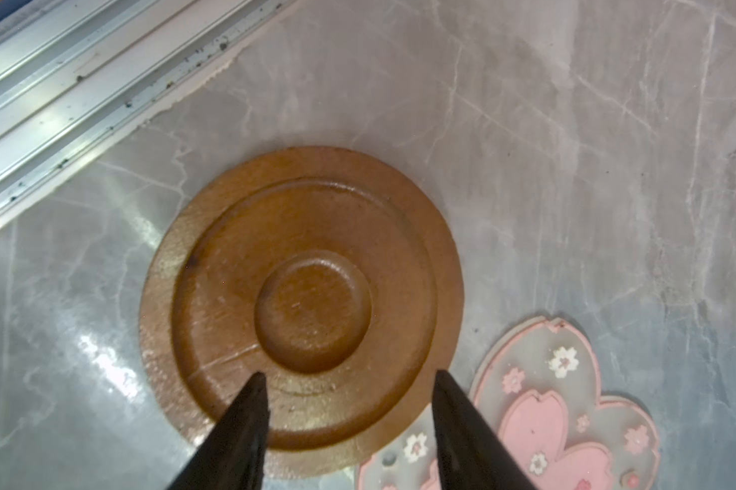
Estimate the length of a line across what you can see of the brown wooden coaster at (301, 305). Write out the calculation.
Actual size ≈ 10.7 cm
Opposite edges: (159, 247), (444, 368)
Apparent size = √((444 - 159)² + (368 - 247)²) = 310 px
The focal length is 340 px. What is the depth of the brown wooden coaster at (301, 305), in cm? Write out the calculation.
Depth = focal length · actual size / apparent size = 340 · 10.7 / 310 = 11.7 cm
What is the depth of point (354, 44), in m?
0.12
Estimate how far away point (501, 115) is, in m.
0.14
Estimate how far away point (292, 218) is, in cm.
11.2
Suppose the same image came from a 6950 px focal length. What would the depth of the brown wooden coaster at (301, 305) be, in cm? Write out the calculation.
Depth = focal length · actual size / apparent size = 6950 · 10.7 / 310 = 239.9 cm
